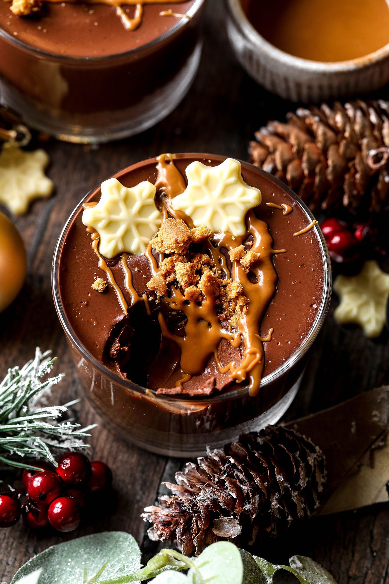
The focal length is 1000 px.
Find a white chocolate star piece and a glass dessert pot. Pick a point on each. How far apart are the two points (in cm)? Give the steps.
White chocolate star piece: at (217, 196), depth ~ 30.6 cm
Glass dessert pot: at (236, 399), depth ~ 29.0 cm
Difference in the image plane ~ 6.0 cm
Depth difference = 30.6 - 29.0 = 1.6 cm
Straight-line distance = sqrt(difference in the image plane**2 + depth difference**2) = sqrt(6.0**2 + 1.6**2) = 6.2 cm
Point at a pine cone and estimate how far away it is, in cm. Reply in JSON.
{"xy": [242, 491], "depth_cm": 29.7}
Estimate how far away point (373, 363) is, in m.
0.354
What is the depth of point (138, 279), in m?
0.302
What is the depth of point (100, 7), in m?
0.343
